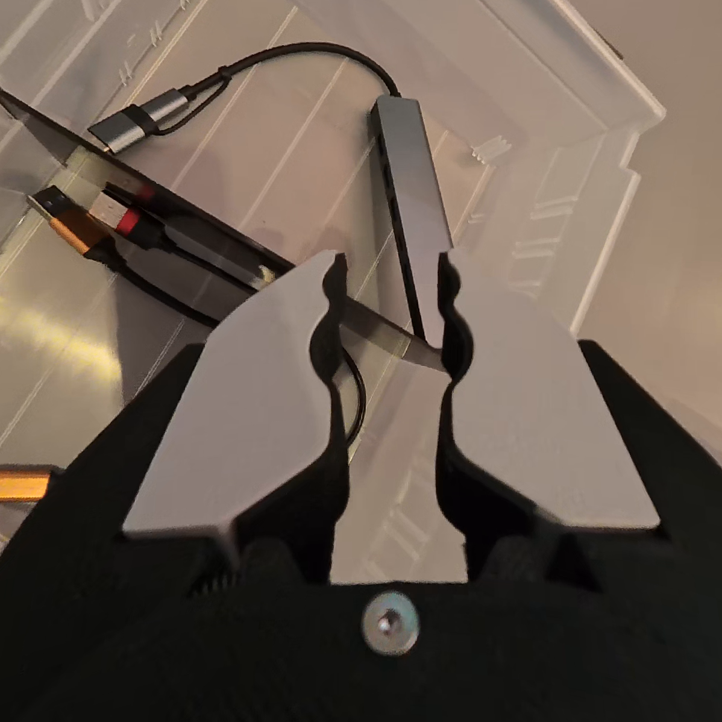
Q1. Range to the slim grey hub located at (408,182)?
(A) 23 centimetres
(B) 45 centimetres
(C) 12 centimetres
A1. (A) 23 centimetres

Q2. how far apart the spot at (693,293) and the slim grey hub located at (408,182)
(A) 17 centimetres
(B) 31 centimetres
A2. (B) 31 centimetres

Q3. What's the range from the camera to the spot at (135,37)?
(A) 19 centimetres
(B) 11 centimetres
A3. (A) 19 centimetres

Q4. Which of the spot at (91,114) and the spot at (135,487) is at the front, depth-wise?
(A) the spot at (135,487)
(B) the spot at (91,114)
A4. (A) the spot at (135,487)

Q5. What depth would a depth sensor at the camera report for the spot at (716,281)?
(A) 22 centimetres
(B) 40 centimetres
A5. (B) 40 centimetres

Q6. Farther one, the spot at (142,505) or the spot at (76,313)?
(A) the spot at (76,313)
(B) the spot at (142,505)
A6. (A) the spot at (76,313)

